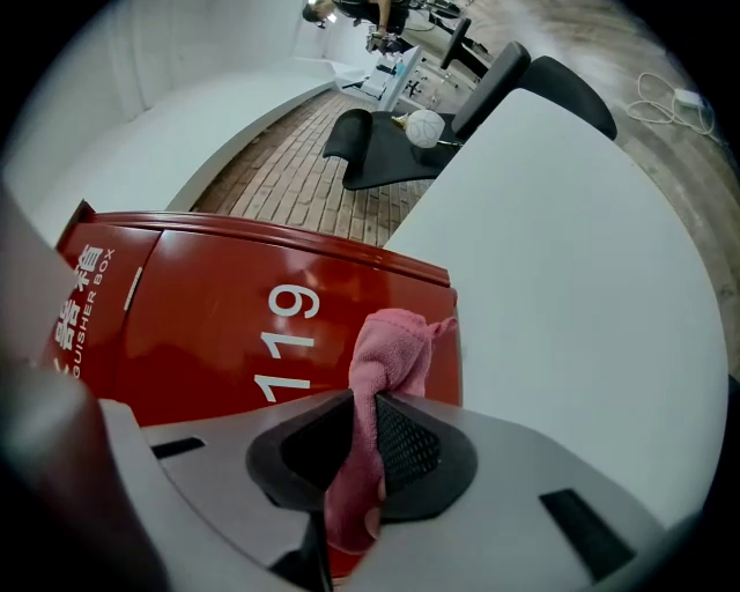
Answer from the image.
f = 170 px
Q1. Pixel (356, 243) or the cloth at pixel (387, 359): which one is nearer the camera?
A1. cloth at pixel (387, 359)

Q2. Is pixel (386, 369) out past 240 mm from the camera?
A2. No

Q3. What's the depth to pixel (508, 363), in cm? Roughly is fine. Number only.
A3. 12

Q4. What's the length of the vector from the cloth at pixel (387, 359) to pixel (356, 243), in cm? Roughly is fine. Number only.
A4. 11

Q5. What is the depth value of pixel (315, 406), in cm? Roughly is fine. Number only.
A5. 8

